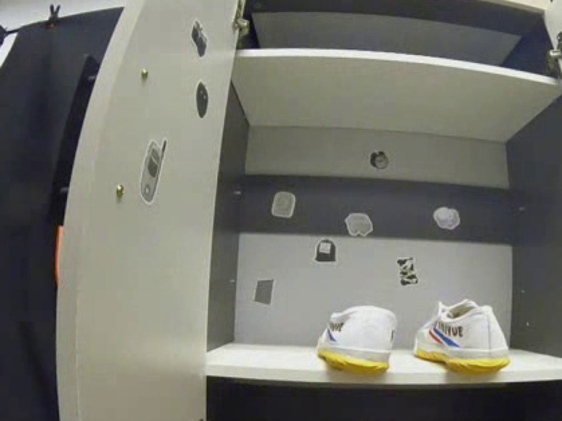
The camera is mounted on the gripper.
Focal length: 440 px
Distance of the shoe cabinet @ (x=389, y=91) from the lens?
~59.6 cm
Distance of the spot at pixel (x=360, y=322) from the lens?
~39.2 cm
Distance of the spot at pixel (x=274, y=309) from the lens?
~68.3 cm
